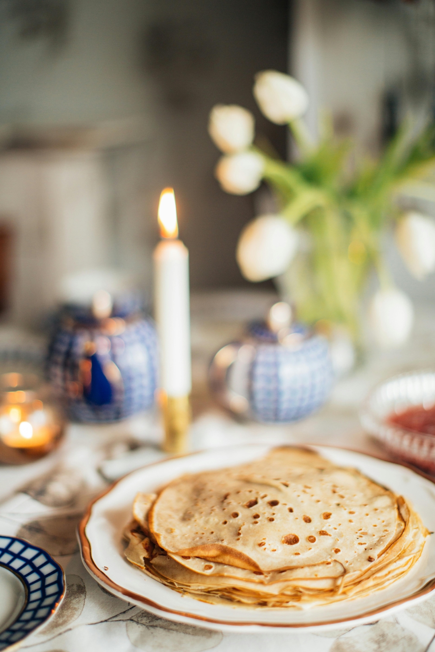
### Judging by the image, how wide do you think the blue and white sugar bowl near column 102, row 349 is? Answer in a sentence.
The blue and white sugar bowl near column 102, row 349 has a width of 108 millimetres.

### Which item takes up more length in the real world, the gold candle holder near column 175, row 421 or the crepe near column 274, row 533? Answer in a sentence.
In the comparison of the gold candle holder near column 175, row 421 and the crepe near column 274, row 533, the larger is the crepe.

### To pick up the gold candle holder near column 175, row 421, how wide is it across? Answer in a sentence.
The width of the gold candle holder near column 175, row 421 is 25 millimetres.

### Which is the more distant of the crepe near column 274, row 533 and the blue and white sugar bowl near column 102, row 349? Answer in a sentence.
Between the crepe near column 274, row 533 and the blue and white sugar bowl near column 102, row 349, the object deeper in the scene is the blue and white sugar bowl.

